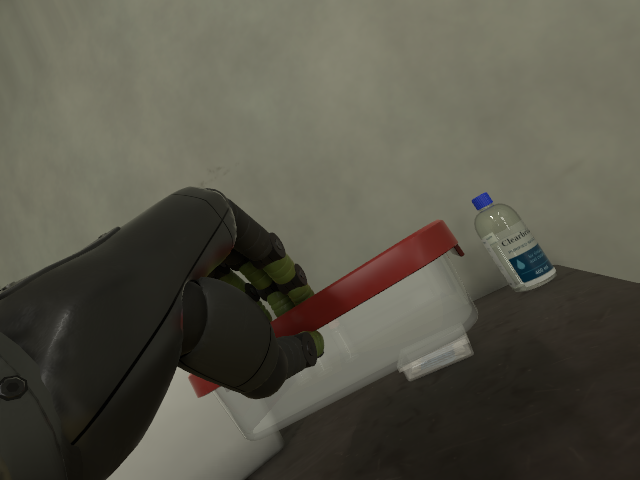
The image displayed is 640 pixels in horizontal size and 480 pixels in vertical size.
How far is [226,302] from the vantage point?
98 millimetres

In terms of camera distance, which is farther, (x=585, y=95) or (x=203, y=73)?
(x=203, y=73)

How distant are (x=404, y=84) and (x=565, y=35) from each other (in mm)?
275

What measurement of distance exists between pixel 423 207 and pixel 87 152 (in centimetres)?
94.8

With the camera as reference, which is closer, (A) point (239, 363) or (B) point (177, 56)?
(A) point (239, 363)

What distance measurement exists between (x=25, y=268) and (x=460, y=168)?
1301 millimetres

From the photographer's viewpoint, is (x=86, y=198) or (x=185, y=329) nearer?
(x=185, y=329)

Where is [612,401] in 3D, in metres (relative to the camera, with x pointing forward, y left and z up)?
(0.206, -0.189, -0.104)

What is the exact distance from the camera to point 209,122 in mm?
791

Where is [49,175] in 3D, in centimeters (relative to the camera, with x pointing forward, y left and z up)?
(97.9, 83.1, 19.8)

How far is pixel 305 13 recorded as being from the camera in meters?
0.706

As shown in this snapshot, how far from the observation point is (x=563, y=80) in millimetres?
556

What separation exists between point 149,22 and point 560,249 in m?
1.096

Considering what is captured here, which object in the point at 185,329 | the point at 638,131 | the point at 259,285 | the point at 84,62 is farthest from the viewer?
the point at 84,62

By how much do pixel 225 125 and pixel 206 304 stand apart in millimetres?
769

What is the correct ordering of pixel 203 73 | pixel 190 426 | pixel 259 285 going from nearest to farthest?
pixel 259 285, pixel 190 426, pixel 203 73

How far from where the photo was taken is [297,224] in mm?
720

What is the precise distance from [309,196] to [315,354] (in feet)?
1.870

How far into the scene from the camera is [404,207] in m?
0.645

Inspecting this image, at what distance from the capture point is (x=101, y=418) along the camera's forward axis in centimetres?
6.1

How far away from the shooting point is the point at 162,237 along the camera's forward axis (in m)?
0.095

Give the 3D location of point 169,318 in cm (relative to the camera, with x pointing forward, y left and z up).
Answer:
(8.0, 3.8, -2.0)

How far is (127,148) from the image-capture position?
87.7 cm
